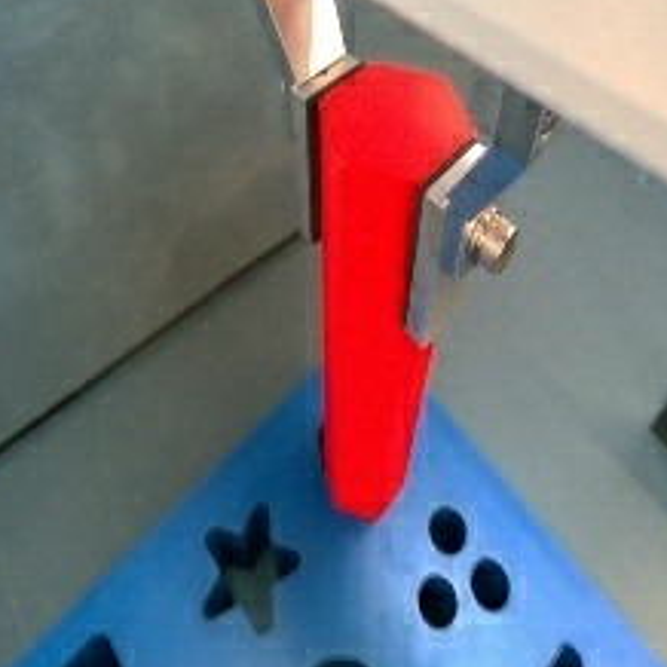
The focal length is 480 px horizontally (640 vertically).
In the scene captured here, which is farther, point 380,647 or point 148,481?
point 148,481

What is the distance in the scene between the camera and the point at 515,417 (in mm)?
314

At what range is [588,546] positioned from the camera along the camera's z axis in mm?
275

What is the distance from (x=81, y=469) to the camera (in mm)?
290

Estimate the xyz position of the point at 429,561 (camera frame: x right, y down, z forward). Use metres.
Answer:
(0.045, 0.080, 0.220)

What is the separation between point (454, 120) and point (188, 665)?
0.19 metres

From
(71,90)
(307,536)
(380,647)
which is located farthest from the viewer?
(71,90)

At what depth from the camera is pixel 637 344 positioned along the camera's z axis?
1.130 ft

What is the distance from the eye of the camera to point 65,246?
0.30m

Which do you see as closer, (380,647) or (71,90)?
(380,647)

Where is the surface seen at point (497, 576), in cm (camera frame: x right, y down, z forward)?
(7.9, 8.8, 22.5)

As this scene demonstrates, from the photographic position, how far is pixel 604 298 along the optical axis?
364 mm

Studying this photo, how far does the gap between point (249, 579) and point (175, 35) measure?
25.9cm

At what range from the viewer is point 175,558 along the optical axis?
0.22 metres

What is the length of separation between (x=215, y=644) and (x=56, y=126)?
0.784 ft

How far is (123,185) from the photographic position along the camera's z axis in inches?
12.21

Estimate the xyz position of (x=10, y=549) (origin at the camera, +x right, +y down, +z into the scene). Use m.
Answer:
(-0.181, 0.091, 0.267)

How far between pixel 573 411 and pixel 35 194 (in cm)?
35.4

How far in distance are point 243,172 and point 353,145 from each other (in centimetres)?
24.6

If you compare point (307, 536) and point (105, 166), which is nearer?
point (307, 536)

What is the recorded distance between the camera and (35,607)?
9.97 inches

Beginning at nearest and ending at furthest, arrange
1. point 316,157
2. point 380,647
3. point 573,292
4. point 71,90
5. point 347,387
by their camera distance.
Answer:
point 316,157 → point 347,387 → point 380,647 → point 71,90 → point 573,292

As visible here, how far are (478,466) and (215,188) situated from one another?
22.4cm
